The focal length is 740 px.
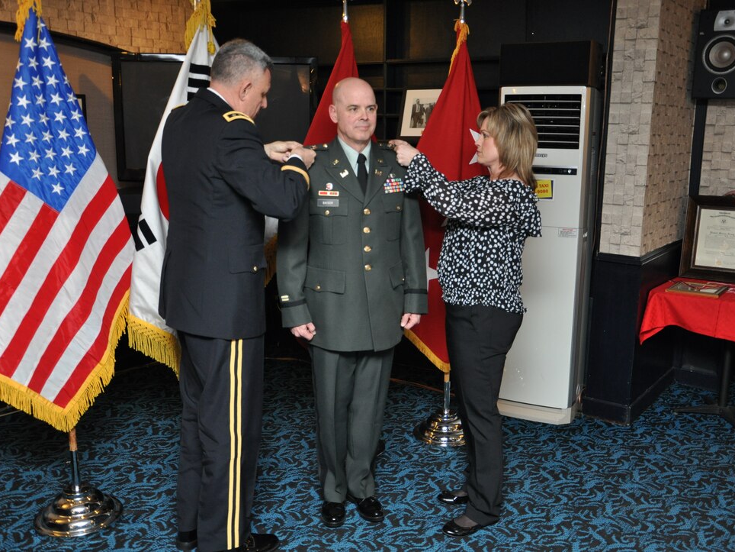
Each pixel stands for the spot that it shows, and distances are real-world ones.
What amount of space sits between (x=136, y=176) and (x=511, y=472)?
103 inches

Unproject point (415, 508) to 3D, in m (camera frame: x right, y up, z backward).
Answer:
(0.19, -0.90, -2.88)

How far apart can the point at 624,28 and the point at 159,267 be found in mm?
2353

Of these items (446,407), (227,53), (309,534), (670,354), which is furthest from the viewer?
(670,354)

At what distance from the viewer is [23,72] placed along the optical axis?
8.77 ft

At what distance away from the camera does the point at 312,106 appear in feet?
12.8

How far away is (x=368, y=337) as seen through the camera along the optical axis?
2.61 m

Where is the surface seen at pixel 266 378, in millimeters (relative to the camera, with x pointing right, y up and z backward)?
(-596, -603, -4393)

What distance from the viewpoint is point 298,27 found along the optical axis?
5.25 m

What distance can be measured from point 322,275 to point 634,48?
1934mm

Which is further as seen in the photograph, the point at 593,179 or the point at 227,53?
the point at 593,179

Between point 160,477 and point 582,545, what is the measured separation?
1.72 meters

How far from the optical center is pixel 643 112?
3.42 m

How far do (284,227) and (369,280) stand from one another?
35cm

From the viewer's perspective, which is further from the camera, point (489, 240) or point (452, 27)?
point (452, 27)

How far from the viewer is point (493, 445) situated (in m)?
2.63

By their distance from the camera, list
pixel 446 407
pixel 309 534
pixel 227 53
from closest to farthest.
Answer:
pixel 227 53 < pixel 309 534 < pixel 446 407

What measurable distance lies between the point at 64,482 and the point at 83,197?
47.7 inches

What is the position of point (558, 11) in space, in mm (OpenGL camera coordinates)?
(1141, 1580, -4406)

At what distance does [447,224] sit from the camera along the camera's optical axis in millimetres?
2686

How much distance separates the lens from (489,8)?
4.65 m

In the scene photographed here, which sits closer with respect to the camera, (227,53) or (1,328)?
(227,53)

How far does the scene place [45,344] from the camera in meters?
2.80
